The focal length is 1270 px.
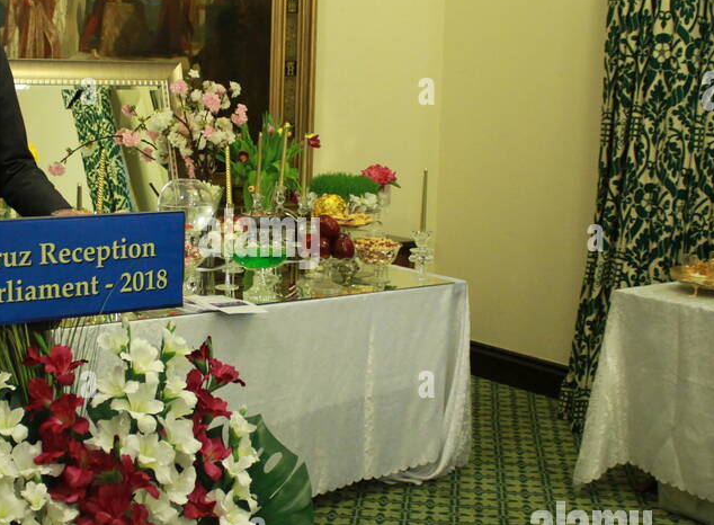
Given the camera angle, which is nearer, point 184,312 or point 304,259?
point 184,312

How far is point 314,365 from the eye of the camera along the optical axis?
14.2ft

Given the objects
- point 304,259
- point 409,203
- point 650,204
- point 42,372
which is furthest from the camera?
point 409,203

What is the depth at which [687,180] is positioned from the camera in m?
5.54

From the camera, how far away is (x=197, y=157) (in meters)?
5.34

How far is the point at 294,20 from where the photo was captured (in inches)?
244

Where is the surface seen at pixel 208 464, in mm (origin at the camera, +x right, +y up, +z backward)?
(-210, -287, -1795)

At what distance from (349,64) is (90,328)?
11.0 feet

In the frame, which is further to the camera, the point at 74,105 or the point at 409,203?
the point at 409,203

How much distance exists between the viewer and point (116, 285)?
6.32 ft

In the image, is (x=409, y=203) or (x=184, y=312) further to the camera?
(x=409, y=203)

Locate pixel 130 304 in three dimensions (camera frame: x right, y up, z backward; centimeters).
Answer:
(-36, -7, -198)

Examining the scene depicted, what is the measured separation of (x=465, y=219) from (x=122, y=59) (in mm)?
2217

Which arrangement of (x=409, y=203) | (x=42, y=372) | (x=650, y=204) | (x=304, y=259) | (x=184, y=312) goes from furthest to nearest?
(x=409, y=203) > (x=650, y=204) > (x=304, y=259) > (x=184, y=312) > (x=42, y=372)

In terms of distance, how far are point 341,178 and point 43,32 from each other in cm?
138

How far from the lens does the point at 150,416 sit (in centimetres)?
174

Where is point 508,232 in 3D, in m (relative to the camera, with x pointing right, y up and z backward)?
(0.78, 0.15, -6.67)

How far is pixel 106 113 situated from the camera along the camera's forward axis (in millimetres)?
5352

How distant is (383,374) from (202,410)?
9.06 ft

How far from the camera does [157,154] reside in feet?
16.7

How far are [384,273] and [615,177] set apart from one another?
4.88ft

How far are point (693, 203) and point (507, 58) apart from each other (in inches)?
58.9

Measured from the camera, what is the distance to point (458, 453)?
5.03 m
